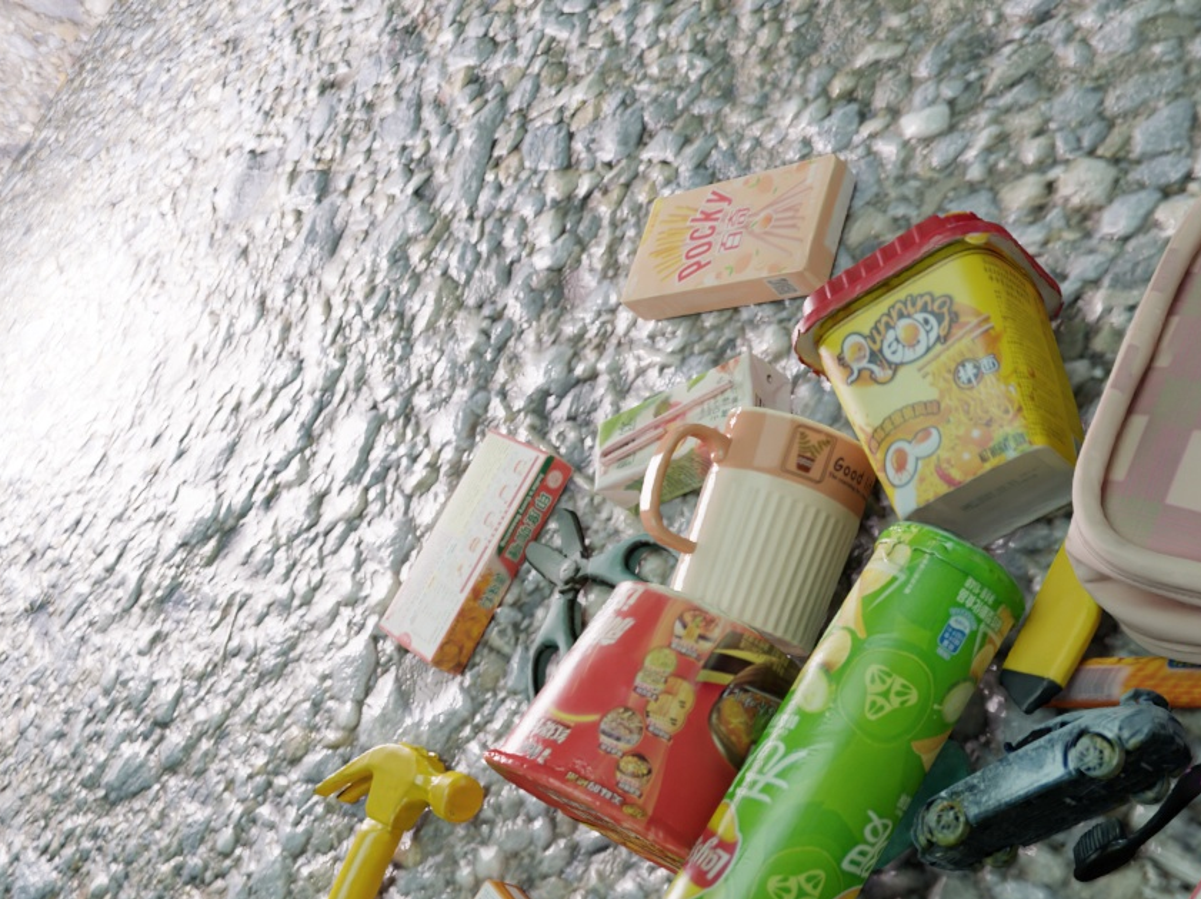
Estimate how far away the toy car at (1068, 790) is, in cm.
53.5
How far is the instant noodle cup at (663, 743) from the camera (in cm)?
63.1
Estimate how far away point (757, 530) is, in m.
0.621
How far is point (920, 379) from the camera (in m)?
0.562
